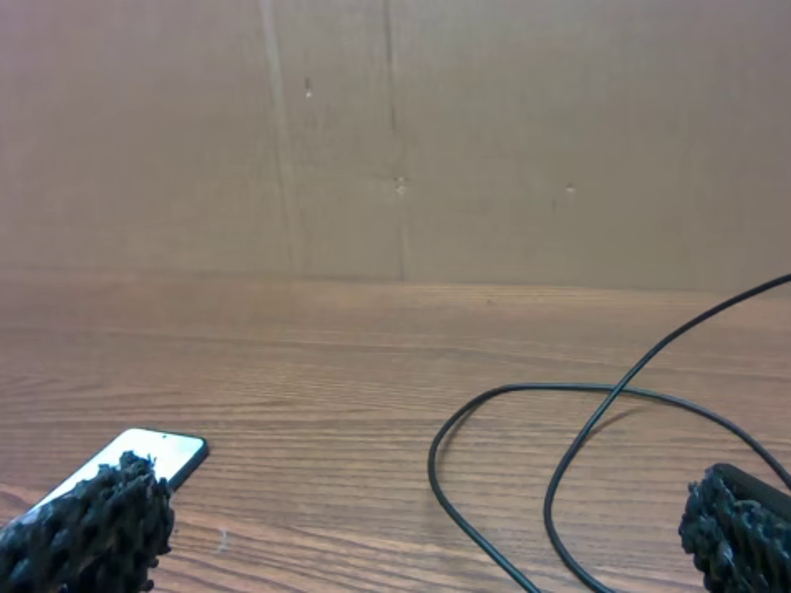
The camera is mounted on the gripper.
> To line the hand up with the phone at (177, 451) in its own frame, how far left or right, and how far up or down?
Left by 18.7 cm; down by 18.8 cm.
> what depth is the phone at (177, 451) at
37.8 cm.
